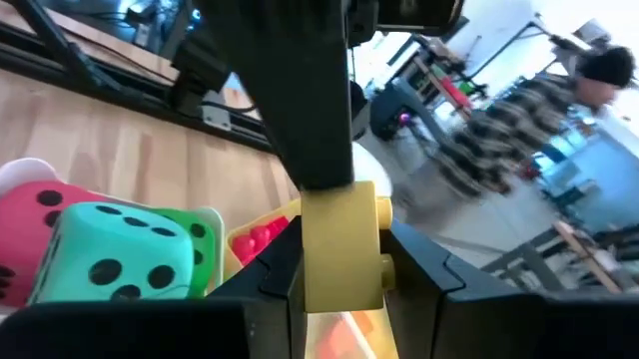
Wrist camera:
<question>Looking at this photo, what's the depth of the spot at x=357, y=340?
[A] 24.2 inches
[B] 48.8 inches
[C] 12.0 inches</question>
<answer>[C] 12.0 inches</answer>
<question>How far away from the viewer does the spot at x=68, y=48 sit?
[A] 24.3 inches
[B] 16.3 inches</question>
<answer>[B] 16.3 inches</answer>
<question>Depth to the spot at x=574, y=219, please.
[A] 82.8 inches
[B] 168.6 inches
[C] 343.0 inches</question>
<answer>[B] 168.6 inches</answer>
